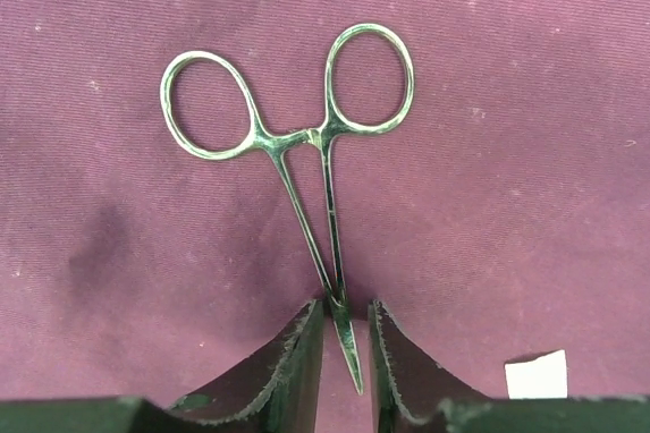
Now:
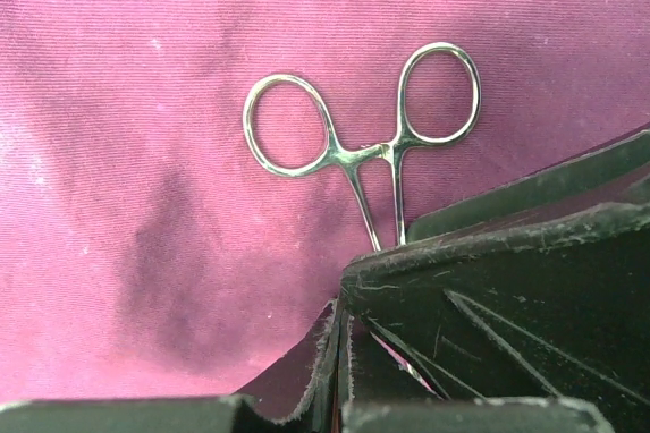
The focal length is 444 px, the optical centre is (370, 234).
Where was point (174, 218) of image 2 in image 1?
[109, 248]
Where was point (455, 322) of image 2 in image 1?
moved
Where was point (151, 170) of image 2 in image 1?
[88, 202]
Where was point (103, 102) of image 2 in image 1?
[40, 136]
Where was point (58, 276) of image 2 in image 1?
out of view
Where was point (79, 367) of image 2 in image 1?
[8, 379]
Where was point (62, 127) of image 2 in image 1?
out of view
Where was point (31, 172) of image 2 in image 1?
out of view
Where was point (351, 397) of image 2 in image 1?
on the gripper
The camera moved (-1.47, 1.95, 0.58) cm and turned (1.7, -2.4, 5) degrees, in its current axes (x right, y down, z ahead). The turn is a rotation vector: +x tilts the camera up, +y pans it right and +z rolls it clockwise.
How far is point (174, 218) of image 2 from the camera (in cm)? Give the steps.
In image 1: (109, 248)
Lens distortion: small
Corrected for the turn = (109, 248) rotated by (-1.7, 2.4, -5) degrees = (136, 282)
Shift in y = 282 - 218 = 64 px
Pixels from centre = 282 - 234 = 48 px
Depth = (focal length * move down - pixels from centre * move ahead) / shift = (444 * 1.95 - 48 * 0.58) / 64 = (865.8 - 27.84) / 64 = 837.96 / 64 = 13.1 cm
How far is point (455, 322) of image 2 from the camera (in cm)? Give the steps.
In image 1: it moved, so can't triangulate
Depth by eye ≈ 9.3 cm
